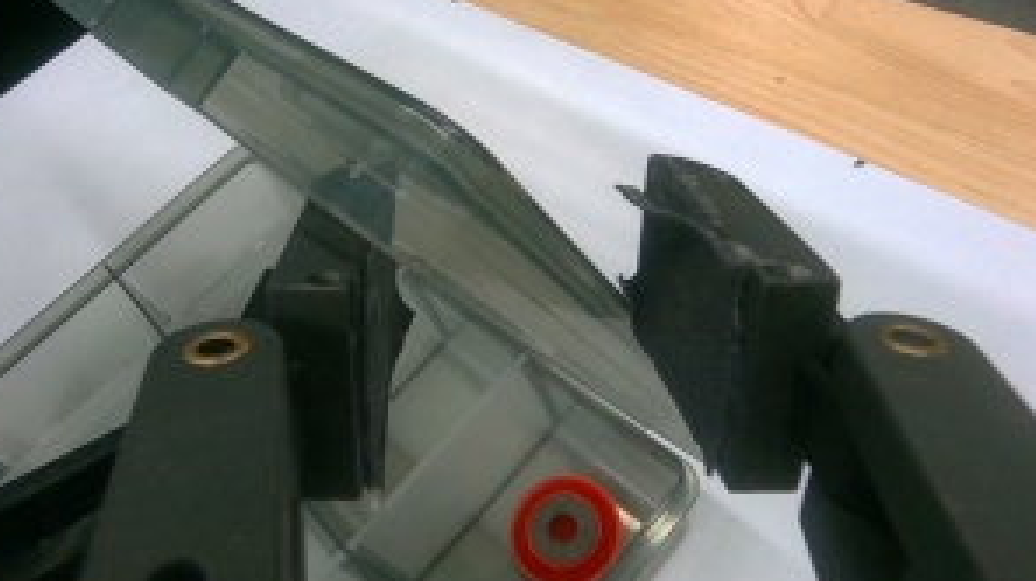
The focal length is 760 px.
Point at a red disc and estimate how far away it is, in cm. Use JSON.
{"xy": [565, 519], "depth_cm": 20.2}
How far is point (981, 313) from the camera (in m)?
0.207
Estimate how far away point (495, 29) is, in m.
0.344
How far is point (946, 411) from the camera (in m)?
0.060
